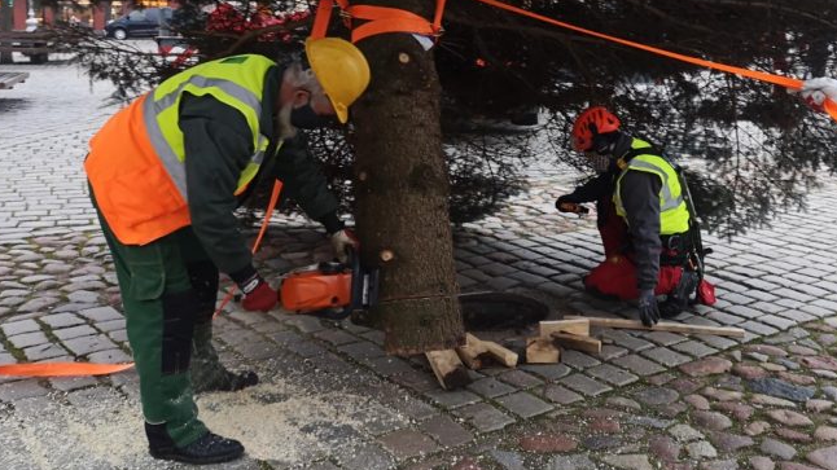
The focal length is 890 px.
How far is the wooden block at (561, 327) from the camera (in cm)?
501.2
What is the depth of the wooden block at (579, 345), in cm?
501.2
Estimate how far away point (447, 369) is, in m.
4.402
